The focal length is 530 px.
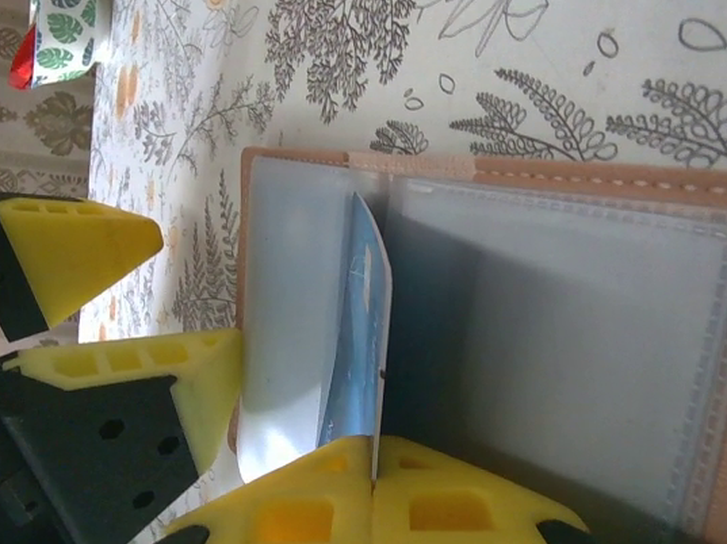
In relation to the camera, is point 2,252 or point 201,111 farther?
point 201,111

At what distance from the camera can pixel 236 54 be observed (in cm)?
20.2

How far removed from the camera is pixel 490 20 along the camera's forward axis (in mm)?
96

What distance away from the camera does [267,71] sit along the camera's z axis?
0.178m

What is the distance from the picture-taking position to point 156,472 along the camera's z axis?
141 mm

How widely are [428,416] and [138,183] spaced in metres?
0.292

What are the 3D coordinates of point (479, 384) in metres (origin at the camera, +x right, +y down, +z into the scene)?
(0.021, 0.021, 0.096)

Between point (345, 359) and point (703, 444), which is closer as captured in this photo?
point (703, 444)

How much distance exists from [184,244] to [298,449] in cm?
13.9

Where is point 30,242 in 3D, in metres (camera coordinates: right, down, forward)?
(-0.134, -0.012, 0.211)

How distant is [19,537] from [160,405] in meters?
0.051

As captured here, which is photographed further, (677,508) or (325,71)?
(325,71)

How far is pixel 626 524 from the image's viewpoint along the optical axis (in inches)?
2.92

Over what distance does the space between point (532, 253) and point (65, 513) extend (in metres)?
0.126

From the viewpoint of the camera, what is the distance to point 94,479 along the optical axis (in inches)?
5.12

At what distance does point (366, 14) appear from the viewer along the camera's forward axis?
130 millimetres

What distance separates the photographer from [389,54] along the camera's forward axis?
12.1cm
